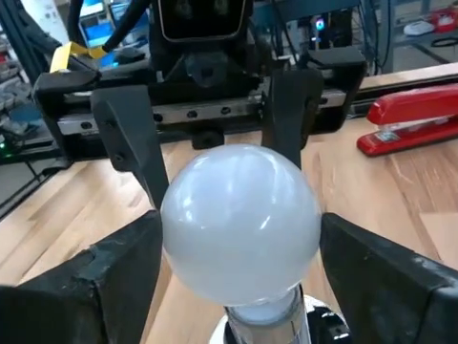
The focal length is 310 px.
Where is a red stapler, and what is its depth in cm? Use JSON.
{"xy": [424, 116], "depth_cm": 34.0}
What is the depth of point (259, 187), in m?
0.096
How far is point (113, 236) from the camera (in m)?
0.083
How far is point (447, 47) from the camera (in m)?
2.644
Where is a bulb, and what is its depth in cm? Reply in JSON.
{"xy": [239, 210], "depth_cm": 9.3}
